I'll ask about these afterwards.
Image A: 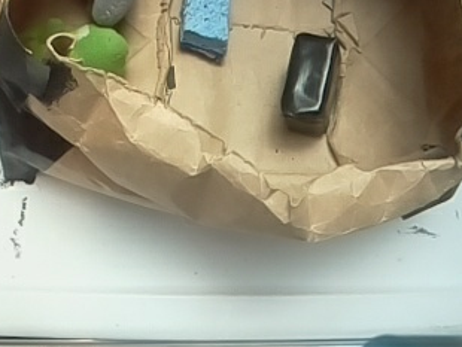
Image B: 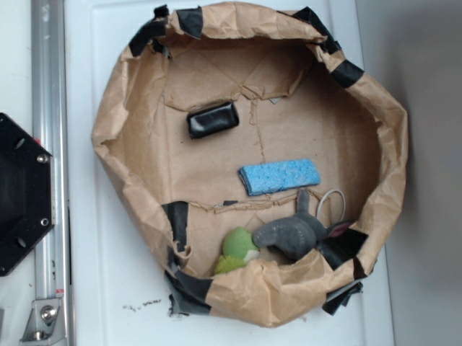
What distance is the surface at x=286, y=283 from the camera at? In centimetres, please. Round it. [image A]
29
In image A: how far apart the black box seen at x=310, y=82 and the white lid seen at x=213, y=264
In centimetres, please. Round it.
11
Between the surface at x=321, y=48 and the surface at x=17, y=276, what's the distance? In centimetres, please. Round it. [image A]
21
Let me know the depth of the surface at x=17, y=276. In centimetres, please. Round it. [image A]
27
